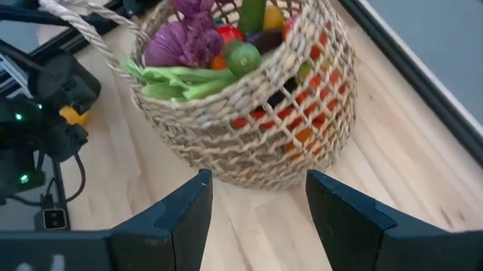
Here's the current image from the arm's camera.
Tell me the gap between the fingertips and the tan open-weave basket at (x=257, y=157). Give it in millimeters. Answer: 186mm
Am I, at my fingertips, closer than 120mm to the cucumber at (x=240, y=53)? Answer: no
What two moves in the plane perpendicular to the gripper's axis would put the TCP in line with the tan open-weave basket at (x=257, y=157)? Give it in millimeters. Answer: right: 12mm / down: 72mm
